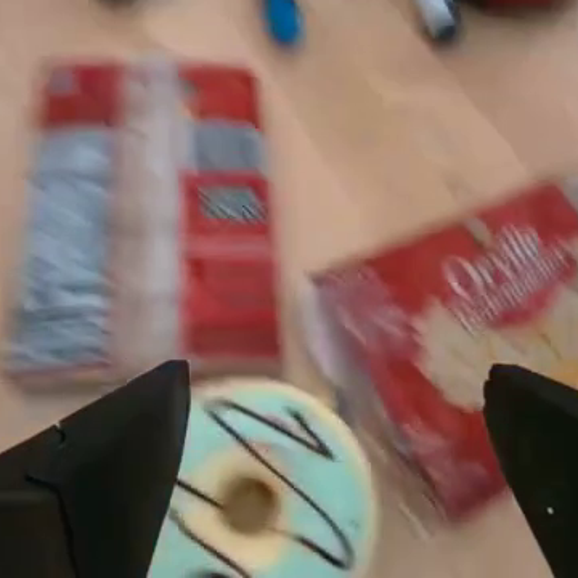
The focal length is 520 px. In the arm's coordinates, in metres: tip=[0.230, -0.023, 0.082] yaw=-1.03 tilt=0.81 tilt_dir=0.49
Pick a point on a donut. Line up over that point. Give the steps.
Donut: pixel (272, 514)
Where the gripper would land: (304, 436)
Gap right in the picture: about -0.010 m
Gap up in the picture: about -0.024 m
Picture right, in the arm's axes = (cos(yaw), sin(yaw)) = (cos(-1.03), sin(-1.03)) = (0.515, -0.857)
Picture up, in the arm's axes = (-sin(yaw), cos(yaw)) = (0.857, 0.515)
Move = gap right * picture right + gap up * picture up = -0.010 * (0.515, -0.857) + (-0.024) * (0.857, 0.515) = (-0.026, -0.004) m
New position = tip + move = (0.230, -0.023) + (-0.026, -0.004) = (0.204, -0.027) m
Length of the move = sqrt((-0.026)^2 + (-0.004)^2) = 0.026 m
Lined up already (within 0.02 m)? 0.026 >= 0.02, so no
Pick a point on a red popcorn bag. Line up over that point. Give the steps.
Red popcorn bag: pixel (543, 288)
Where the gripper would land: (304, 436)
Gap right in the picture: about 0.104 m
Gap up in the picture: about 0.065 m
Picture right, in the arm's axes = (cos(yaw), sin(yaw)) = (cos(-1.03), sin(-1.03)) = (0.515, -0.857)
Picture up, in the arm's axes = (-sin(yaw), cos(yaw)) = (0.857, 0.515)
Move = gap right * picture right + gap up * picture up = 0.104 * (0.515, -0.857) + 0.065 * (0.857, 0.515) = (0.109, -0.056) m
New position = tip + move = (0.230, -0.023) + (0.109, -0.056) = (0.339, -0.079) m
Length of the move = sqrt(0.109^2 + (-0.056)^2) = 0.123 m
Lined up already (within 0.02 m)? 0.123 >= 0.02, so no
